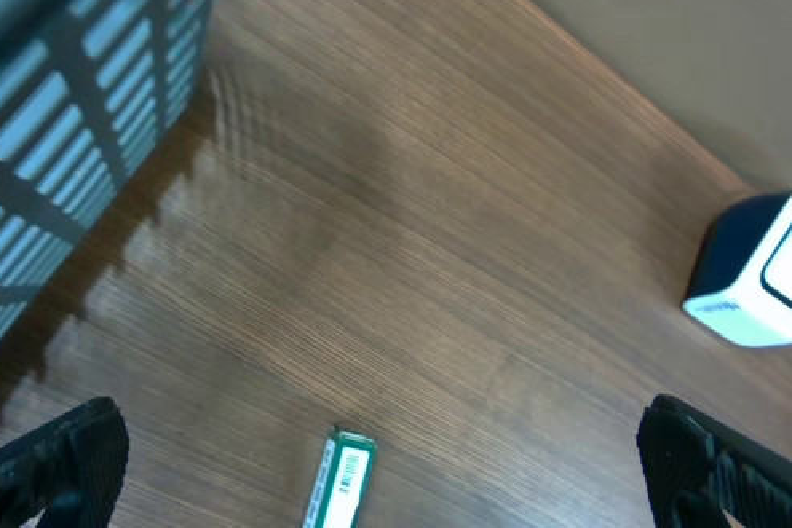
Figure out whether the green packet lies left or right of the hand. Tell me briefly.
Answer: Easy: left.
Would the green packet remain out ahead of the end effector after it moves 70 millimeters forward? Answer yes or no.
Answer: Yes
